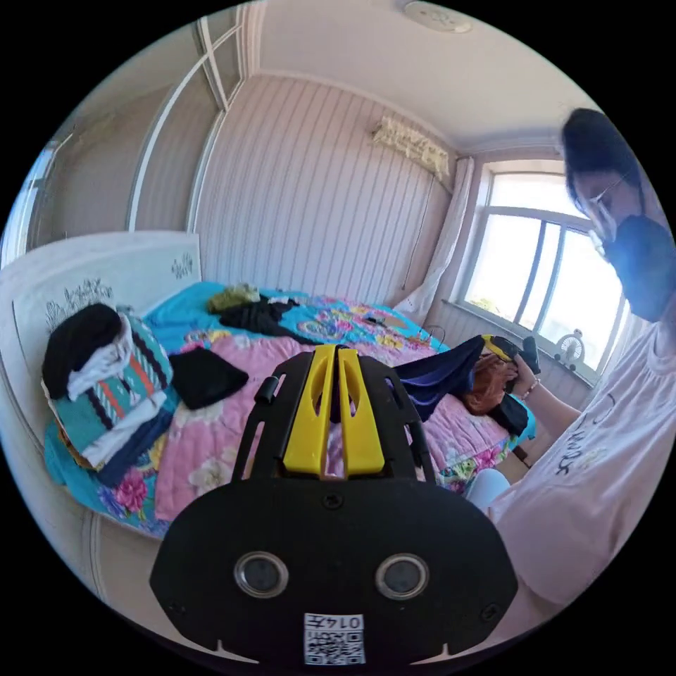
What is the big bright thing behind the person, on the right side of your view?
A window
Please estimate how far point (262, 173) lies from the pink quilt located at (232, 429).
2.30 metres
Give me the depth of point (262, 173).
1.49 metres
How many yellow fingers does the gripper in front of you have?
Two
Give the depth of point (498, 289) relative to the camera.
1.89 metres
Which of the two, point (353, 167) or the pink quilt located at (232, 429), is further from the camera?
point (353, 167)
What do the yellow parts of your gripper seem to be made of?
Plastic
